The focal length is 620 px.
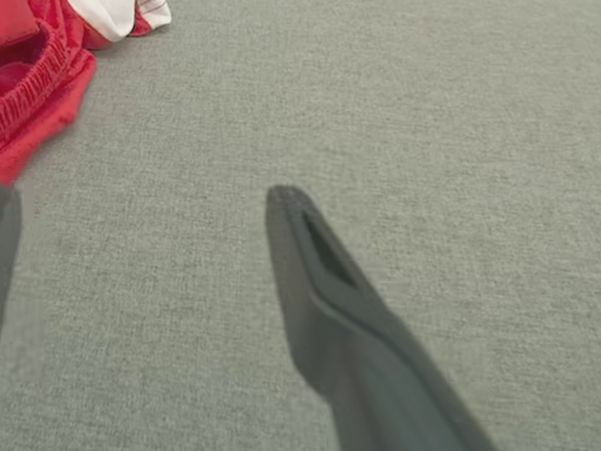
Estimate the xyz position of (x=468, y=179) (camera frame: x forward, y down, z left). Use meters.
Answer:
(0.297, -0.021, -0.070)

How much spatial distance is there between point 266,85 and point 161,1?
0.085 meters

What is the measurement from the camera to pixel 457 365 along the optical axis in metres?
0.236

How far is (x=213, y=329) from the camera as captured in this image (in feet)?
0.734

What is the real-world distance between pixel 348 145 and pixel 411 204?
41mm

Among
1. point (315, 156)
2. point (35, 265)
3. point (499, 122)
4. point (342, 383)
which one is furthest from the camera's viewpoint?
point (499, 122)

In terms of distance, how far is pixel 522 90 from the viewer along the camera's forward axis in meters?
0.355

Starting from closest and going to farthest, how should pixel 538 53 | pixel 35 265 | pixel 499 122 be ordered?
1. pixel 35 265
2. pixel 499 122
3. pixel 538 53

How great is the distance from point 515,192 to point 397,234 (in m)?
0.062

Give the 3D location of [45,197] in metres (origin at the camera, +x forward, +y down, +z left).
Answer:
(0.246, -0.011, 0.106)

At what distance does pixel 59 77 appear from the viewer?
0.266 m

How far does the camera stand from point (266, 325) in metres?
0.229

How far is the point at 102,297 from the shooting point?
221mm

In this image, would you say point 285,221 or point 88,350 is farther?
point 88,350

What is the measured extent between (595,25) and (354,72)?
180 millimetres

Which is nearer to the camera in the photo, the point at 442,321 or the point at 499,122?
the point at 442,321

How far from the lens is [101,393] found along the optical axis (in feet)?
0.658

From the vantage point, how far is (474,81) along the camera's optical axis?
35.3 centimetres

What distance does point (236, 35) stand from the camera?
35.5 centimetres

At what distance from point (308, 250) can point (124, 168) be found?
0.192m

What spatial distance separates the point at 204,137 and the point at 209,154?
0.011 m

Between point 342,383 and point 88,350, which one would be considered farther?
point 88,350

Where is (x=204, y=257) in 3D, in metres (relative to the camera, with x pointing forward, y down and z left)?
(0.241, 0.013, 0.037)
